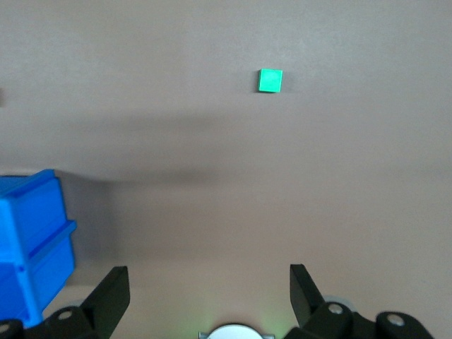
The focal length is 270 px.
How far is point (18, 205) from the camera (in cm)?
43.9
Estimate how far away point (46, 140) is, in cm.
53.4
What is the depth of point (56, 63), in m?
0.486
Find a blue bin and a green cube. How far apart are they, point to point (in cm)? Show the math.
Blue bin: pixel (37, 257), depth ≈ 47.9 cm
Green cube: pixel (270, 79), depth ≈ 45.9 cm
Gap across the image ≈ 51.3 cm
Depth gap = 47.9 − 45.9 = 2.0 cm
Total distance = √(gap across the image² + depth gap²) = √(51.3² + 2.0²) = 51.3 cm
